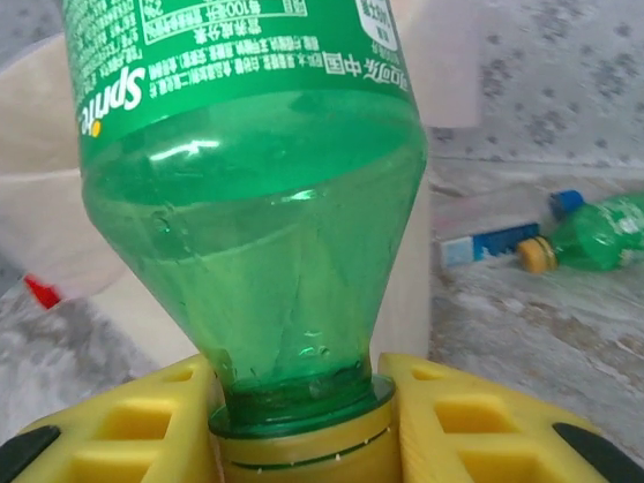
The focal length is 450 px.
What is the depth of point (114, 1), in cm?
6.8
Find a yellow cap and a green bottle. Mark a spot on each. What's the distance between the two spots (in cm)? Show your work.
Yellow cap: at (536, 253), depth ≈ 39.0 cm
Green bottle: at (254, 145), depth ≈ 6.4 cm
Difference in the image plane ≈ 21.7 cm
Depth difference = 39.0 − 6.4 = 32.6 cm
Total distance = √(difference in the image plane² + depth difference²) = √(21.7² + 32.6²) = 39.2 cm
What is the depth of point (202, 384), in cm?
7.7
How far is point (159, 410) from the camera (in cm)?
7.1
